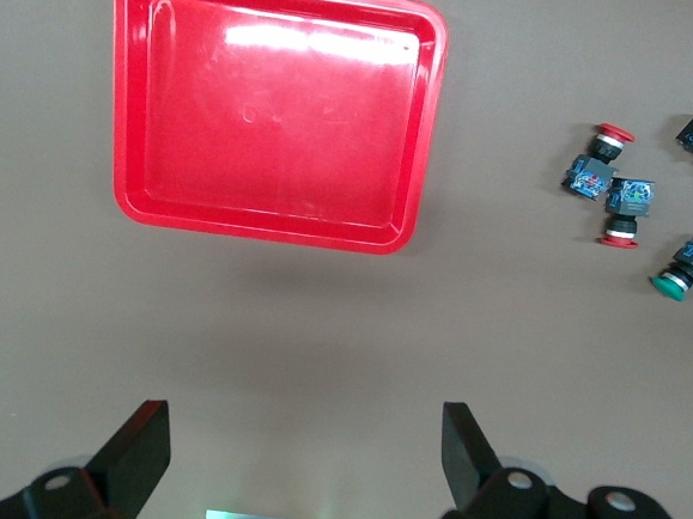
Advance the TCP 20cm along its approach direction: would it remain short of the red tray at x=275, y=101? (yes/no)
yes
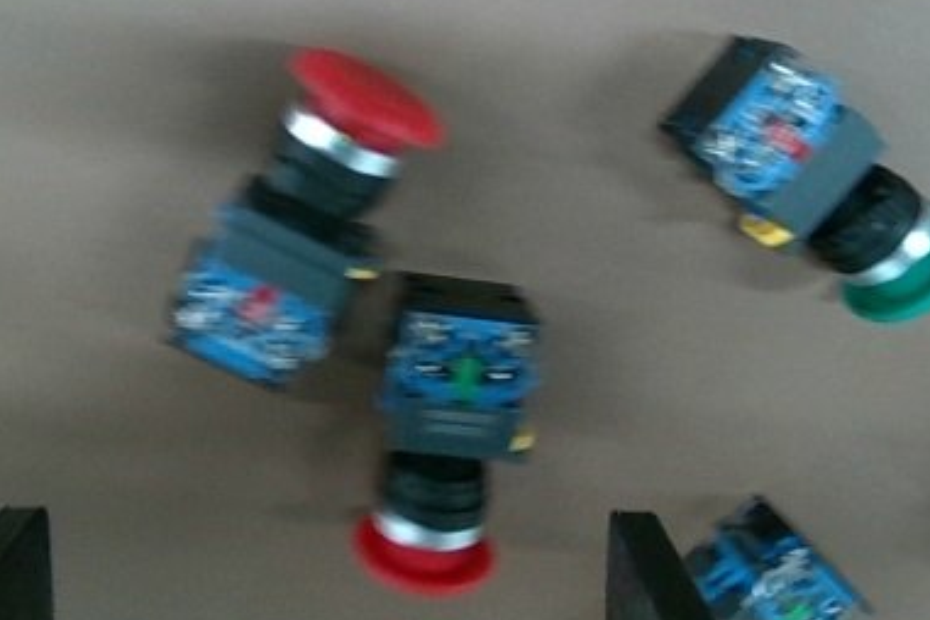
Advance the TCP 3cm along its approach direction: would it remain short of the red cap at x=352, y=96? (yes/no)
yes
